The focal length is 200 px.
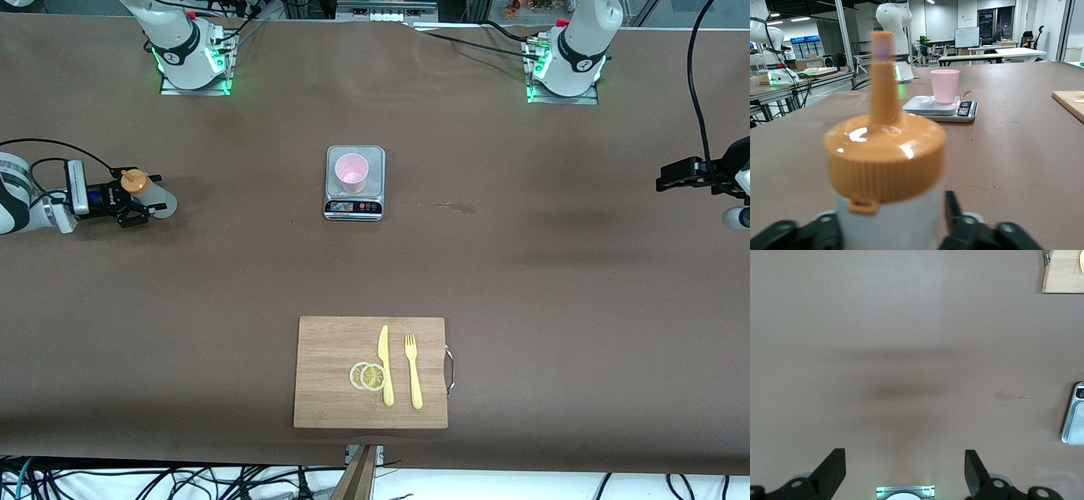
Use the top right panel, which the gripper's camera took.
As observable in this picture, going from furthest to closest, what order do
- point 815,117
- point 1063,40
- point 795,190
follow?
1. point 1063,40
2. point 815,117
3. point 795,190

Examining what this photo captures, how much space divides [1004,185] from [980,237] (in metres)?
0.210

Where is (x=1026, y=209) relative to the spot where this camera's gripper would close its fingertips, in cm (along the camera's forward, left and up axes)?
(8.0, -14.3, -4.2)

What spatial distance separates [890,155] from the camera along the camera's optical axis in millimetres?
86

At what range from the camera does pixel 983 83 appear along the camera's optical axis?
0.956m

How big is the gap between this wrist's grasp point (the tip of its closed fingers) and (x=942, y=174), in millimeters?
164

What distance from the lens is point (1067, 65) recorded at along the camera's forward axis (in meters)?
1.275

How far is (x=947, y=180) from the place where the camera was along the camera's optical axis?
30.5cm

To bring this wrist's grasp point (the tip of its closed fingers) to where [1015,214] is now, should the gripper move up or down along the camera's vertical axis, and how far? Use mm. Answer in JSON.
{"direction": "down", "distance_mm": 45}

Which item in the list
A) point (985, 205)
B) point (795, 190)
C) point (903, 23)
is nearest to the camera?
point (985, 205)

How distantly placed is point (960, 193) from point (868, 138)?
22.0 centimetres

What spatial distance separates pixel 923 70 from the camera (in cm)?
159.1

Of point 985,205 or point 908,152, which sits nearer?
point 908,152

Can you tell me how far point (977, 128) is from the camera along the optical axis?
476 mm

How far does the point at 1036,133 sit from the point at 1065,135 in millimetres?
54

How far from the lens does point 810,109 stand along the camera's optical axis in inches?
29.46

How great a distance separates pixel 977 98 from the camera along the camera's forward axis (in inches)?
28.05

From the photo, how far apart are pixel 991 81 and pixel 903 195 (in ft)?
3.320

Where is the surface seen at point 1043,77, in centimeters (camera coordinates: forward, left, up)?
(98.3, -61.3, 23.9)

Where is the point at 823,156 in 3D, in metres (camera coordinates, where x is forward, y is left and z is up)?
(0.405, 0.191, -0.063)

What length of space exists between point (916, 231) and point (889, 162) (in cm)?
4.9

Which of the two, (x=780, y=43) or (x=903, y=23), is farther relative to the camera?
(x=780, y=43)

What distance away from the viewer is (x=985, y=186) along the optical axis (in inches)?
11.26

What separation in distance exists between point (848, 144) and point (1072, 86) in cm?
94.5

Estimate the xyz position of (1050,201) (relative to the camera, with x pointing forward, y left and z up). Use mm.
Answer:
(251, -167, -95)

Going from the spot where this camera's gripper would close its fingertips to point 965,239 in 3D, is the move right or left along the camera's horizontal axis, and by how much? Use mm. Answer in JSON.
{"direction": "right", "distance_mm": 33}

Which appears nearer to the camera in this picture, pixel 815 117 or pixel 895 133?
pixel 895 133
